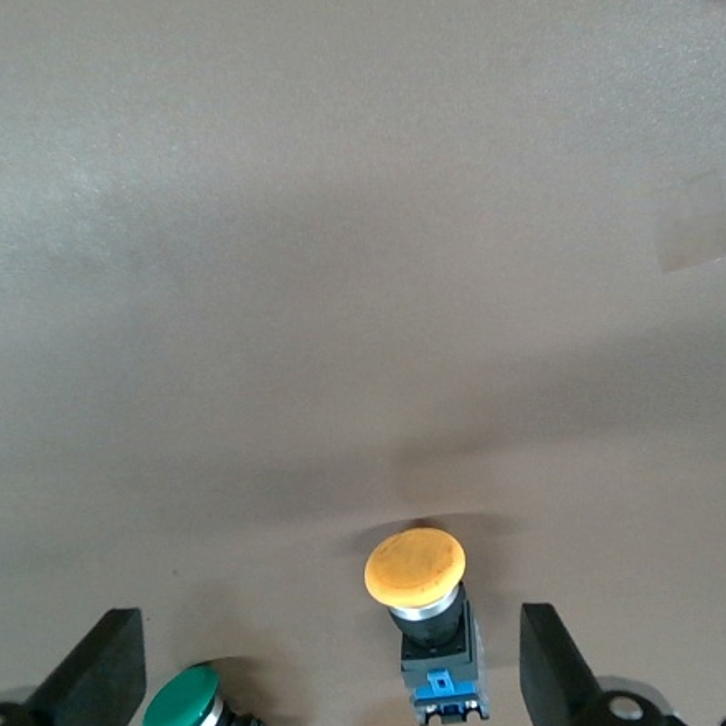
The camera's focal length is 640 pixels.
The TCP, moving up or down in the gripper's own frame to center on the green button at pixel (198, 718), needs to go 9.8 cm down.
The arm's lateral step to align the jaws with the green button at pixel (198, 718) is 6.8 cm left.
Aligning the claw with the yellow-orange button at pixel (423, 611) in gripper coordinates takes 2.8 cm right and 3.0 cm down.
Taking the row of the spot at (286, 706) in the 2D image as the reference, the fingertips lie above it.
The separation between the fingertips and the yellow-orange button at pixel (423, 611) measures 8.1 cm.
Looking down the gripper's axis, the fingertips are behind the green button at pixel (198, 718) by 10.8 cm.
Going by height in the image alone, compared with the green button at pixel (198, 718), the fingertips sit higher.
